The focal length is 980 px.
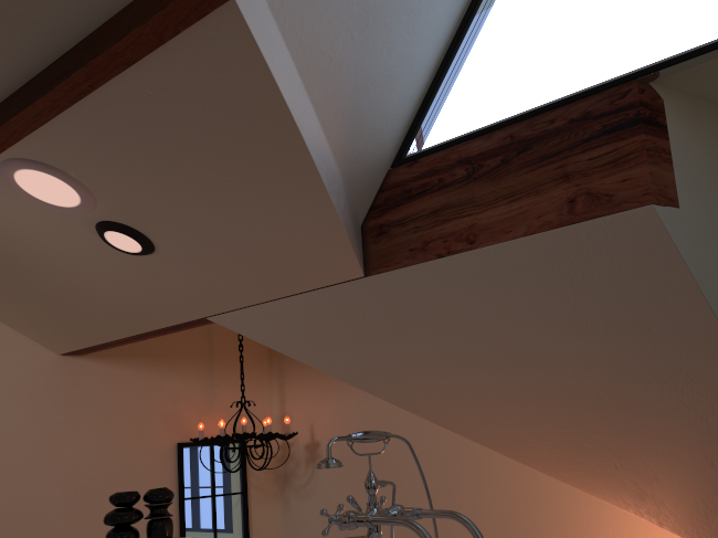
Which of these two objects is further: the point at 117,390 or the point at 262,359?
the point at 262,359

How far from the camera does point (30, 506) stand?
17.0 ft

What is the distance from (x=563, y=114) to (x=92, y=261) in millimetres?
2207

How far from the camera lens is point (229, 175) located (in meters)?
3.18

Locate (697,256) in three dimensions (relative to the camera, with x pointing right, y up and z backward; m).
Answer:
(0.93, 0.03, -2.64)

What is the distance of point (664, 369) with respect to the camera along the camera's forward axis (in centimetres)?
287

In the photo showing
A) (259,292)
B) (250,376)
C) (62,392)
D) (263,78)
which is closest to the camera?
(263,78)

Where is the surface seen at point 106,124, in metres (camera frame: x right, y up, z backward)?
(-0.79, 0.45, -3.13)

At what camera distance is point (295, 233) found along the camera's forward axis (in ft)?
11.1

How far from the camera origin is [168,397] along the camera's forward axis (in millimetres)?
5784

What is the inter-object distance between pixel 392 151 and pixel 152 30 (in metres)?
1.09

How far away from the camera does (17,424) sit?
5.22 meters

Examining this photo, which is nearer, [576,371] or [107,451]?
[576,371]

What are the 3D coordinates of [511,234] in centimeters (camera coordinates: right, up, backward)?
(46, 10, -294)

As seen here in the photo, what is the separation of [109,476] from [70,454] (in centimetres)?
26

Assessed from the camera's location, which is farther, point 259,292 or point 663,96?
point 259,292

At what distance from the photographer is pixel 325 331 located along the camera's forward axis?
380 cm

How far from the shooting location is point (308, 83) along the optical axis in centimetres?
293

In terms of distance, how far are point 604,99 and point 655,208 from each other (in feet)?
1.20

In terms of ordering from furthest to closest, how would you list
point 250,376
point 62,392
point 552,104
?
point 250,376, point 62,392, point 552,104

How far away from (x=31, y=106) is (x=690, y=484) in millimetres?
2361

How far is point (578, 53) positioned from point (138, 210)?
5.52ft

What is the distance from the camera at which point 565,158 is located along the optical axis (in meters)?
2.81
